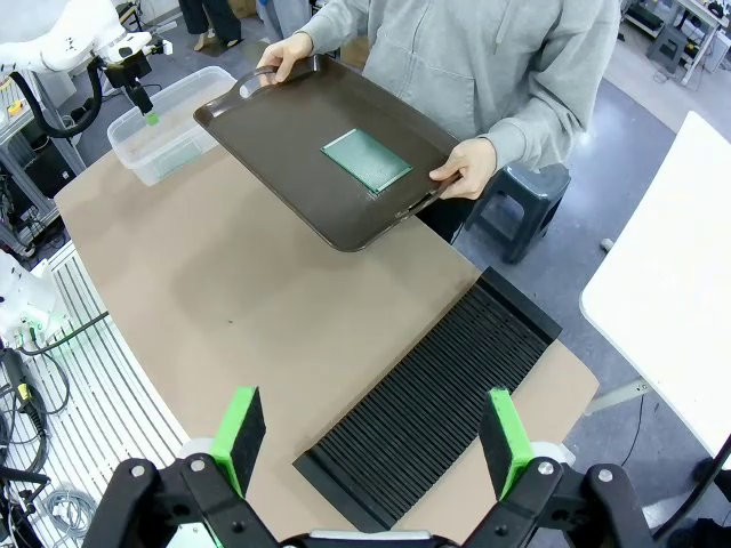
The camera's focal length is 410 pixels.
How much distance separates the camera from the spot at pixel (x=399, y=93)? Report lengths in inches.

30.0 inches.

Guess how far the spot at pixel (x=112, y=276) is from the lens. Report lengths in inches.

29.3 inches.

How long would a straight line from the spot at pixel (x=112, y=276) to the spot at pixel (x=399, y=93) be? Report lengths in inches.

27.6 inches.

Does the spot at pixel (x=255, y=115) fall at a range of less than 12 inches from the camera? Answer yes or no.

No.

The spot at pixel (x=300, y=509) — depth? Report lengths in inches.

22.9 inches.

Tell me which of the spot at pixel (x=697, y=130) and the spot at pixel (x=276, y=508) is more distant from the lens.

The spot at pixel (x=697, y=130).

